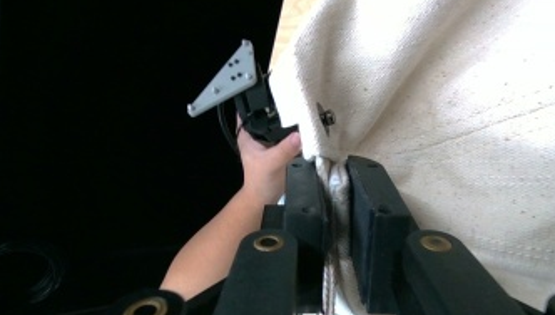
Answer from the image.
I want to know how far the spot at (x=92, y=109) is from the camera. Use centimetres. No need to be exact. Tell me briefly.
In camera coordinates, the spot at (x=92, y=109) has a depth of 113 cm.
dist the spot at (x=92, y=109) to the cloth at (x=482, y=87) (centimetres)? No need to be exact. Tell me briefly.
As the crow flies, the spot at (x=92, y=109) to the cloth at (x=482, y=87) is 117 cm.
Depth estimate for the cloth at (x=482, y=87), please. Use centimetres. No need to be exact. Tell me briefly.
The z-distance from the camera to the cloth at (x=482, y=87) is 16 cm.
Please report the distance between the lens and the spot at (x=96, y=258). Use centimetres. No need to be exact. Tell me briefly.
The depth of the spot at (x=96, y=258) is 133 cm.
How far is the spot at (x=22, y=223) from me, looking through this camera (centimetres)? No need to be exact. Tell me briefly.
The z-distance from the camera to the spot at (x=22, y=223) is 115 cm.
In this picture, how far from the camera is the spot at (x=478, y=36) (centimetres)? No need to be exact. Tell me briefly.
In this image, the depth of the spot at (x=478, y=36) is roughly 16 cm.
